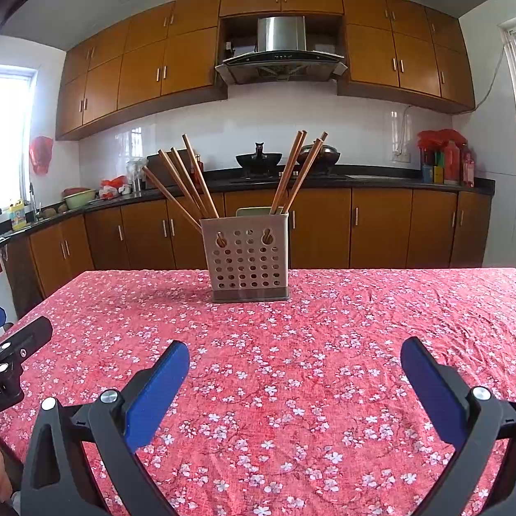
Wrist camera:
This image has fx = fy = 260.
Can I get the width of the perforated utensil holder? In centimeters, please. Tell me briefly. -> Maybe 12.8 centimeters.
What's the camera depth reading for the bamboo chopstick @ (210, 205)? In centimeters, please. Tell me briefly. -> Roughly 34.6 centimeters from the viewpoint.
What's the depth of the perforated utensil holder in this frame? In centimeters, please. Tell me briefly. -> About 37.9 centimeters.
